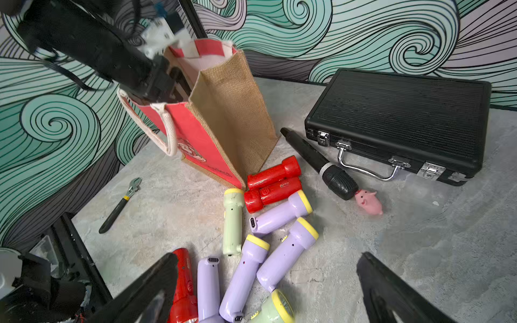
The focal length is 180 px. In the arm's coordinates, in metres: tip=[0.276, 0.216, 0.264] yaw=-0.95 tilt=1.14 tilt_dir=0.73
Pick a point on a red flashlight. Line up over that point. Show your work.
Red flashlight: pixel (273, 193)
Spot straight below the gripper: (303, 296)
Error right in the image ≈ -0.039 m
Error up in the image ≈ 0.166 m
Image right, in the arm's axes = (cos(yaw), sin(yaw)) = (cos(-0.95), sin(-0.95)) = (0.582, -0.813)
Image up, in the arm's axes = (-sin(yaw), cos(yaw)) = (0.813, 0.582)
Move = error right · image right + error up · image up = -0.039 · (0.582, -0.813) + 0.166 · (0.813, 0.582) = (0.112, 0.128) m
Target = tip + move = (0.276, 0.216) + (0.112, 0.128) = (0.388, 0.344) m
Length of the move = √(0.112² + 0.128²) = 0.170 m
Lined up already (within 0.02 m)? 0.170 ≥ 0.02, so no
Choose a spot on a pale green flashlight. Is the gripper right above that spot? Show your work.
Pale green flashlight: pixel (234, 194)
Spot straight below the gripper: (303, 296)
Error right in the image ≈ -0.125 m
Error up in the image ≈ 0.172 m
Image right, in the arm's axes = (cos(yaw), sin(yaw)) = (cos(-0.95), sin(-0.95)) = (0.582, -0.813)
Image up, in the arm's axes = (-sin(yaw), cos(yaw)) = (0.813, 0.582)
Move = error right · image right + error up · image up = -0.125 · (0.582, -0.813) + 0.172 · (0.813, 0.582) = (0.067, 0.202) m
Target = tip + move = (0.276, 0.216) + (0.067, 0.202) = (0.343, 0.418) m
Length of the move = √(0.067² + 0.202²) = 0.213 m
Lined up (within 0.02 m)? 0.213 ≥ 0.02, so no
